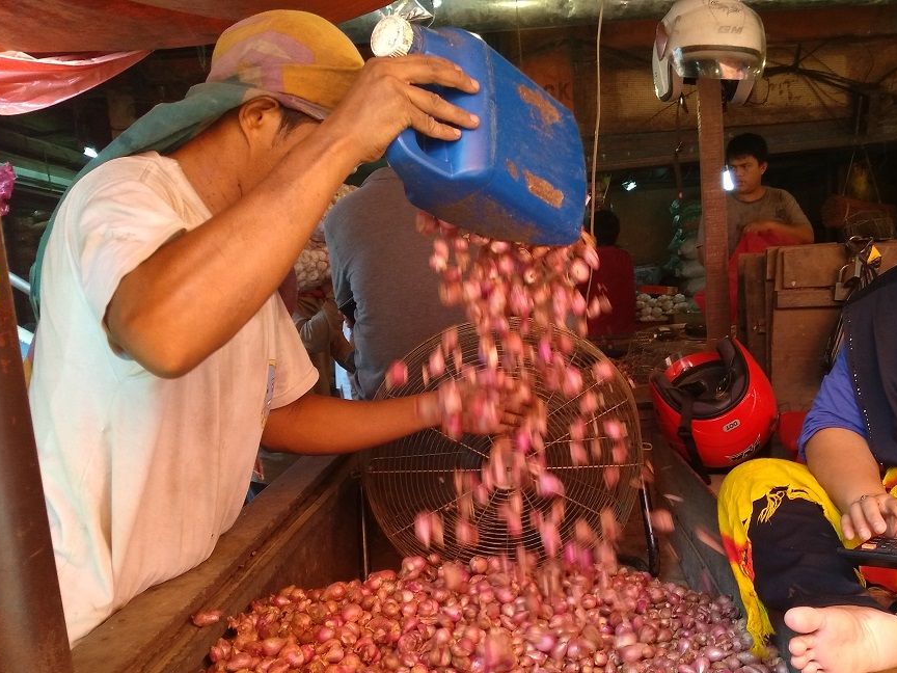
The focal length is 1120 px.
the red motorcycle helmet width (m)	0.25
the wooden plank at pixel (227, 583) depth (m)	1.54
